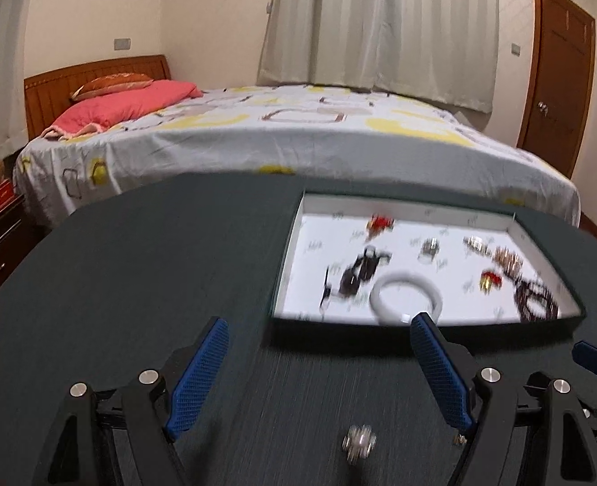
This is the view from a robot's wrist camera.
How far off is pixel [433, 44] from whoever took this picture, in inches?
Looks like 52.4 inches.
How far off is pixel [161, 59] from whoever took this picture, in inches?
Looks like 64.8 inches.
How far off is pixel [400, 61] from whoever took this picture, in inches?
Looks like 57.5 inches.
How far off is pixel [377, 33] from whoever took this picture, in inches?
Looks like 54.8 inches.
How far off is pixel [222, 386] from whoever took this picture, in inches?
Looks like 7.1 inches.
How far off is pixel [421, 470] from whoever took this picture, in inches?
Looks like 4.7 inches.
